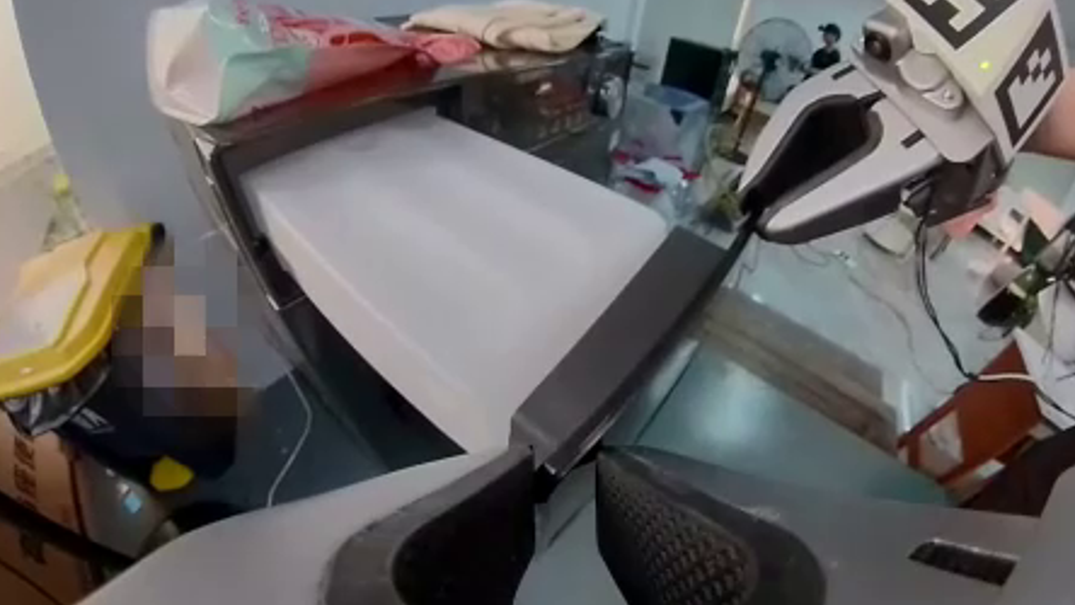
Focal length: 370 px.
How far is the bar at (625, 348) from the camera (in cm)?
14.8
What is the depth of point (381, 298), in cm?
14.4
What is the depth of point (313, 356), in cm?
28.4
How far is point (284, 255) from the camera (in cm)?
20.9
